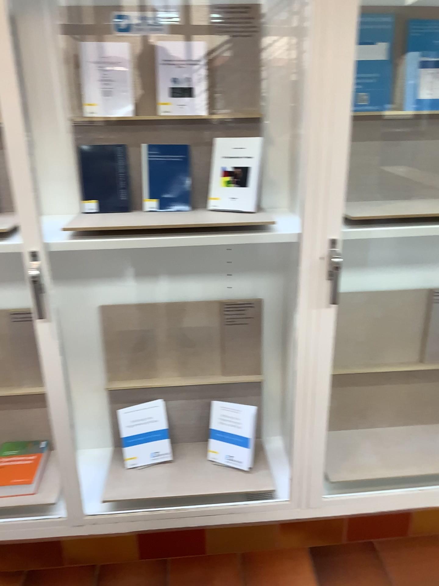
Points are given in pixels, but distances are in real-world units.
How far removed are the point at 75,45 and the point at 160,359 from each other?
1.10 meters

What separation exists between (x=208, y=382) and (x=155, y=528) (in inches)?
21.3

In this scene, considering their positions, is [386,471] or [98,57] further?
[386,471]

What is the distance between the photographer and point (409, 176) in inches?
66.1

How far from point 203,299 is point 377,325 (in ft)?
2.28

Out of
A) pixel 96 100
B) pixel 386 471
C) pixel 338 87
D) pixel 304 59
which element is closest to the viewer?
pixel 304 59

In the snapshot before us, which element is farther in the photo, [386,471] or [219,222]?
[386,471]

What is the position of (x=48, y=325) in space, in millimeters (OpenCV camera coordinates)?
(-501, 113, 1427)

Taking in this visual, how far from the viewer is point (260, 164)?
1.62 meters

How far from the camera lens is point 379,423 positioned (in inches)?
79.4

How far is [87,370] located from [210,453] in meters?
0.56

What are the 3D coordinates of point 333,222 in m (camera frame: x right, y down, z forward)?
(0.34, -0.19, 1.42)

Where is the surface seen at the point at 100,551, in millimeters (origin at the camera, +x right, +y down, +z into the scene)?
(-408, 917, 1682)

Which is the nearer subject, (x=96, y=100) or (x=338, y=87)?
(x=338, y=87)

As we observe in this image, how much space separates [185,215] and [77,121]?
1.56 ft

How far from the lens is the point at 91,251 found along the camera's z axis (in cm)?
168

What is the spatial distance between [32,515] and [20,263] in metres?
0.89

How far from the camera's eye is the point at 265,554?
1703 millimetres

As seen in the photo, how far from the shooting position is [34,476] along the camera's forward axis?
1730 millimetres

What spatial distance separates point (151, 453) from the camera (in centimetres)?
187

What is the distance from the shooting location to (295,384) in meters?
1.55

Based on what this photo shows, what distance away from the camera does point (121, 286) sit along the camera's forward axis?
1.77m

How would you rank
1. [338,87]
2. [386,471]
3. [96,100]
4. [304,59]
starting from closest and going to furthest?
[304,59] < [338,87] < [96,100] < [386,471]
